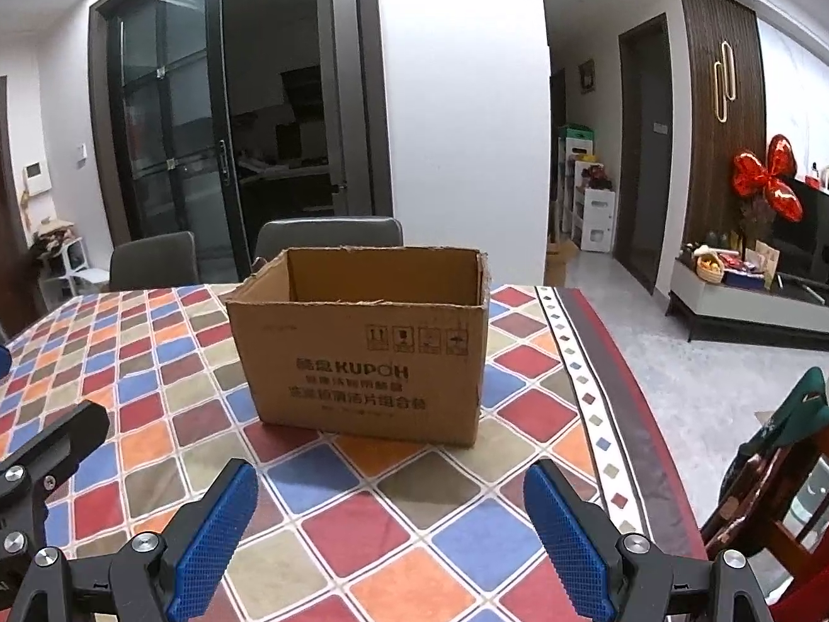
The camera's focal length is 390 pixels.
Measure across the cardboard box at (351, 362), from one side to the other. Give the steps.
True size ~ 20.4 cm
Edges: (345, 432), (362, 248)
Size in the image = sqrt((362 - 345)**2 + (432 - 248)**2) = 185 px
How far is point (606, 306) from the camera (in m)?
2.229
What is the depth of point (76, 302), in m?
0.898
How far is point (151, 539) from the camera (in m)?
0.069
